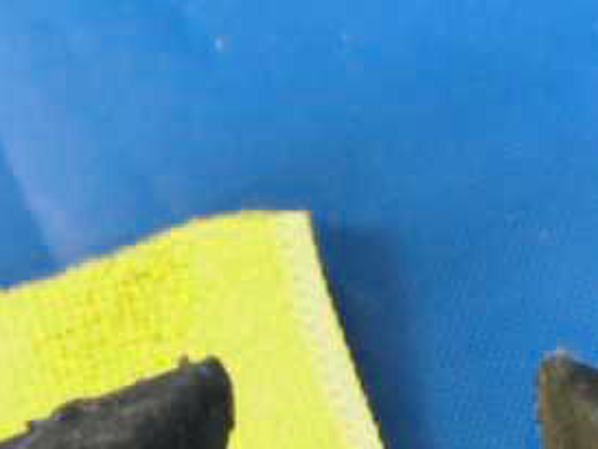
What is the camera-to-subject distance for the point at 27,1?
0.887 feet

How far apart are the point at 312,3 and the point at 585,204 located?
0.064 m

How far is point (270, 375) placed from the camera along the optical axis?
237mm

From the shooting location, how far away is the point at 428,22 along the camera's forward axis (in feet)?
0.875

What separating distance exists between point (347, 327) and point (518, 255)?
1.30 inches

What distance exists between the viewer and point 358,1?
0.883 ft

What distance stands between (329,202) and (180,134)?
3.0 centimetres

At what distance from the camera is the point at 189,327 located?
23.8 centimetres

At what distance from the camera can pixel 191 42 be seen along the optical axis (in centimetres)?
26.7

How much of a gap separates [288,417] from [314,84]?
0.064 m

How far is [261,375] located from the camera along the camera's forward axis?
0.778 feet

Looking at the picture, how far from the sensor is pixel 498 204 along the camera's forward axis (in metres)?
0.253

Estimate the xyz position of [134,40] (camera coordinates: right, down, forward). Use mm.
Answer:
(-30, -34, 267)

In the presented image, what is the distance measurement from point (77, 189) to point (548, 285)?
0.085 metres

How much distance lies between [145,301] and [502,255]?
63 mm

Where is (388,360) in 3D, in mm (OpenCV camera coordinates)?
(15, 23, 243)

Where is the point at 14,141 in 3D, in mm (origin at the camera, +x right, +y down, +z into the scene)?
(-50, -15, 260)

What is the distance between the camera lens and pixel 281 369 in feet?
0.779
